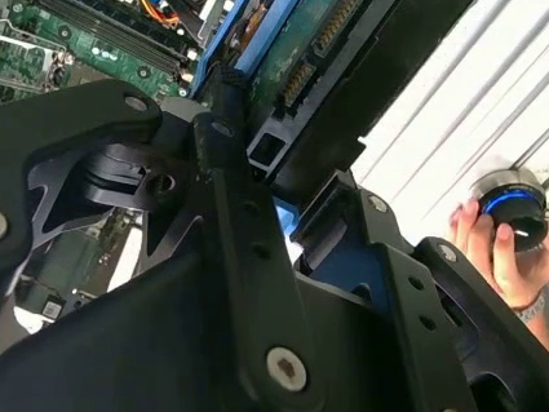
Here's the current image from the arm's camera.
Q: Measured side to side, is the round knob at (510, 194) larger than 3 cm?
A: yes
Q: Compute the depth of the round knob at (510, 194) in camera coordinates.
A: The depth is 48.0 cm.
